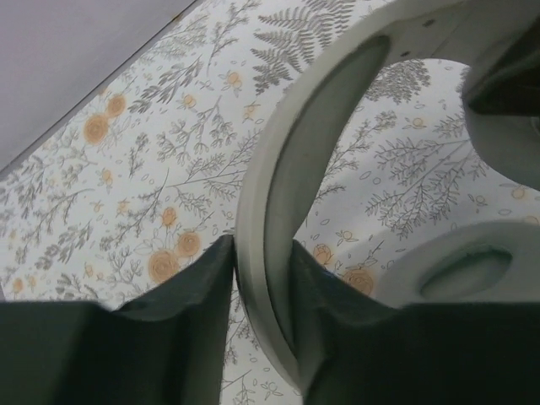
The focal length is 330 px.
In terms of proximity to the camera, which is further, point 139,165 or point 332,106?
point 139,165

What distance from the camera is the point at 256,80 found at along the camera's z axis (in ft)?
1.141

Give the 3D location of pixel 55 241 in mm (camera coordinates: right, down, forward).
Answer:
(-268, 47, 422)

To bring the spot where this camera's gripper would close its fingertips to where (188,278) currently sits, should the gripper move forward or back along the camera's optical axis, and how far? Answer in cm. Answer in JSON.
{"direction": "back", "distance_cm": 5.4}

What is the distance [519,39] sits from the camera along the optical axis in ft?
0.361

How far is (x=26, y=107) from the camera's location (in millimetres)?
425

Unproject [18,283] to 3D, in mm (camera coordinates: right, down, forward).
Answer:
(-329, 104, 438)

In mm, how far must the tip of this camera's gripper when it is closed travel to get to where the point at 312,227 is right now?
169

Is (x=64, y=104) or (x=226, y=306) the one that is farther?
(x=64, y=104)

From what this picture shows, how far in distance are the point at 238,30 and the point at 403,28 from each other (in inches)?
11.55

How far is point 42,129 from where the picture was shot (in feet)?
1.490

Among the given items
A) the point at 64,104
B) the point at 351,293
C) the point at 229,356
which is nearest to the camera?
the point at 351,293

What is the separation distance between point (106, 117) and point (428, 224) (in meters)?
0.384

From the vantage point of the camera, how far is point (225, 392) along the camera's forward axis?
1.064ft

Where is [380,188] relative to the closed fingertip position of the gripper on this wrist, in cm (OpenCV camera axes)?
(10.6, -3.3, 14.6)

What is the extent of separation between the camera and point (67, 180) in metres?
0.426

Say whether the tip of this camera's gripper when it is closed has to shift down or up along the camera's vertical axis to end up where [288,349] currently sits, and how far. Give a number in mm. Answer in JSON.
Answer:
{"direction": "down", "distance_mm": 34}

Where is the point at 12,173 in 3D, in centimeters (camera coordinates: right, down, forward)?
(-35.7, -4.6, 46.4)

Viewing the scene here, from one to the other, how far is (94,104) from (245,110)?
0.216 meters

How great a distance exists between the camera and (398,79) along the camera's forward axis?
29.9 cm

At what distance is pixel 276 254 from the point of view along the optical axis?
12.0 cm

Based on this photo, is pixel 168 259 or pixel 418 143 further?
pixel 168 259

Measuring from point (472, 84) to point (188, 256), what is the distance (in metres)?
0.294

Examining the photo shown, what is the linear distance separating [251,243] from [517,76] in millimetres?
104

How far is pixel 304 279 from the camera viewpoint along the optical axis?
0.313 feet

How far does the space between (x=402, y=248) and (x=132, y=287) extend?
28.8 cm

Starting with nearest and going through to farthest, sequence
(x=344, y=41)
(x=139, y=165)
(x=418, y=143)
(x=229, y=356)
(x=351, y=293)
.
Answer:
1. (x=351, y=293)
2. (x=344, y=41)
3. (x=418, y=143)
4. (x=229, y=356)
5. (x=139, y=165)
